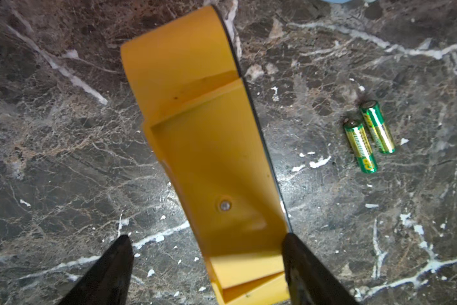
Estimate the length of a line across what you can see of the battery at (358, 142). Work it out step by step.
Actual span ≈ 5.1 cm
Endpoints: (351, 119), (369, 172)
Span in pixels = √((369 - 351)² + (172 - 119)²) = 56 px
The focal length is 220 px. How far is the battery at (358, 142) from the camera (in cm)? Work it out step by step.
Distance = focal length · actual span / span in pixels = 220 · 5.1 / 56 = 20.0 cm
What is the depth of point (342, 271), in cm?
23.3
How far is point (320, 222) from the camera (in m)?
0.218
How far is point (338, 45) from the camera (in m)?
0.185
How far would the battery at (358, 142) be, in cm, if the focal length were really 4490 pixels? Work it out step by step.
Distance = focal length · actual span / span in pixels = 4490 · 5.1 / 56 = 408.9 cm
